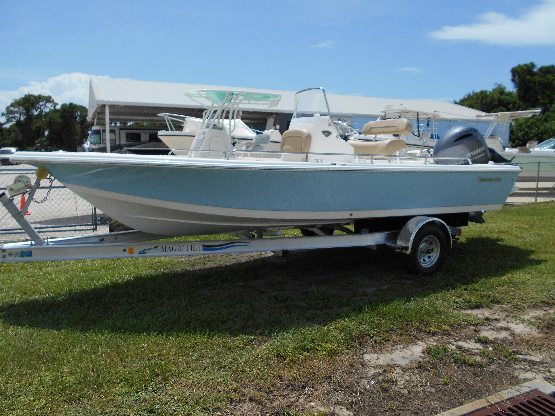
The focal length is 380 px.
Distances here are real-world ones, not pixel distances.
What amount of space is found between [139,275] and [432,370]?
12.1ft

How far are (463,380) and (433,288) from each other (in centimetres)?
188

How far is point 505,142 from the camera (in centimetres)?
1738

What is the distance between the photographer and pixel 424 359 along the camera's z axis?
310 cm

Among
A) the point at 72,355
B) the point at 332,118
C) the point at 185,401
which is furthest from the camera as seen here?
the point at 332,118

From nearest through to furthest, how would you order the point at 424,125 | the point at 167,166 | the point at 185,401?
the point at 185,401 < the point at 167,166 < the point at 424,125

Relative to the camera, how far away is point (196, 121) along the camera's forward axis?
35.3ft

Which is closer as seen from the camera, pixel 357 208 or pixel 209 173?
pixel 209 173

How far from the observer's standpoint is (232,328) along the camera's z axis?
3.52 m

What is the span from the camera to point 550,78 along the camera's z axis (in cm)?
3762

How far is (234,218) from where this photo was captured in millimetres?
4273

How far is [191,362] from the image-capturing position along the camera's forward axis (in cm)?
294

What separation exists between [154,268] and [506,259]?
17.0ft

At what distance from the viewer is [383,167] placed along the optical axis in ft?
15.1

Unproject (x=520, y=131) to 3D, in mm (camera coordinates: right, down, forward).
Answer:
(19602, -6169, 30797)

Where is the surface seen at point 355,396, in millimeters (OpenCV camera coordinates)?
(536, 1296, 2615)

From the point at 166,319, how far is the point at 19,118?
57.5 metres

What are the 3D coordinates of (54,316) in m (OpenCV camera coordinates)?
(-2.18, 1.06, 3.74)

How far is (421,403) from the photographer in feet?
8.45

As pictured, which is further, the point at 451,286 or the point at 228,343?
the point at 451,286

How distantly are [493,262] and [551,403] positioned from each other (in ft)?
10.7

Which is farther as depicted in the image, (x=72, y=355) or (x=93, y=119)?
(x=93, y=119)

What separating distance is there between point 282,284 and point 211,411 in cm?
243
